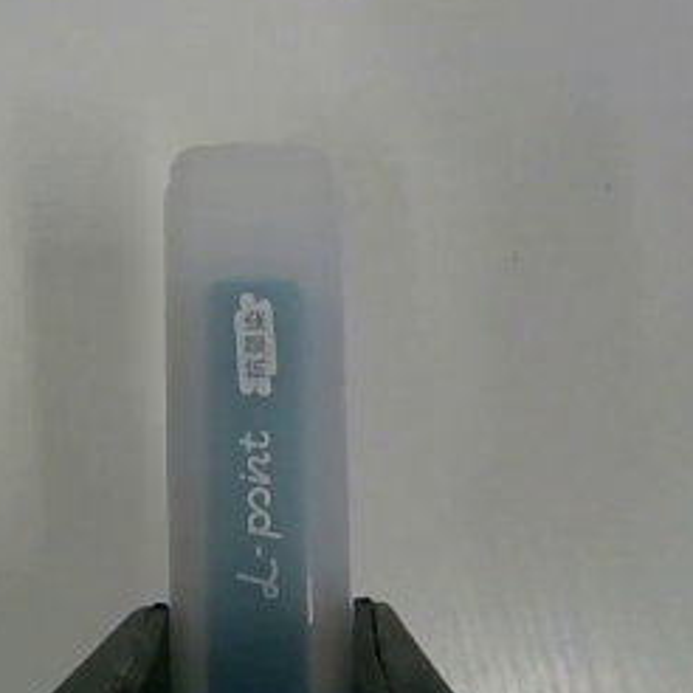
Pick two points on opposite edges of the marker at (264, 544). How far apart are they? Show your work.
Physical size ≈ 2.2 cm
Endpoints: (169, 546), (343, 543)
Size in the image = √((343 - 169)² + (546 - 543)²) = 174 px
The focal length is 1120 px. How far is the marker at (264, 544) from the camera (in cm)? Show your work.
Depth = focal length · physical size / size in the image = 1120 · 2.2 / 174 = 14.2 cm
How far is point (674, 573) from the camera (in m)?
0.212
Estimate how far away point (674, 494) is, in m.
0.214
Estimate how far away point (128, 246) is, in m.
0.207
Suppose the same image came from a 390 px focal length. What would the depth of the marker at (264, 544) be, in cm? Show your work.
Depth = focal length · physical size / size in the image = 390 · 2.2 / 174 = 4.9 cm
